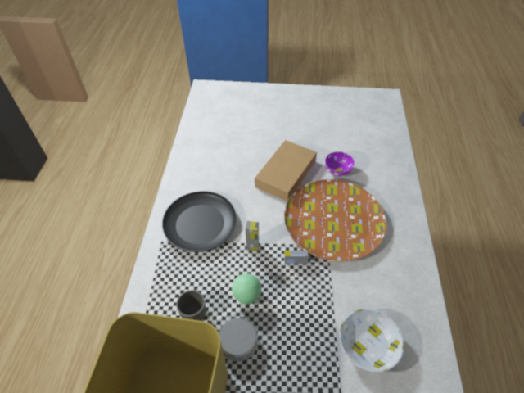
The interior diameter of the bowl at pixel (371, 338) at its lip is 5.1 inches.
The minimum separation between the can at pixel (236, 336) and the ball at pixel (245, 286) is 1.4 inches.
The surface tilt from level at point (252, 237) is 90 degrees.
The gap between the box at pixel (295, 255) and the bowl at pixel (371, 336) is 6.6 inches.
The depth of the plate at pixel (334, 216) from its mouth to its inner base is 0.7 inches.
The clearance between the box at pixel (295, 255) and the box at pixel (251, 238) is 2.7 inches.
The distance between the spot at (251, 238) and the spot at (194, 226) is 7.1 inches.
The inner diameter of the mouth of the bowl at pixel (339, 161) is 3.2 inches.
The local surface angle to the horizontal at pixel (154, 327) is 90 degrees.
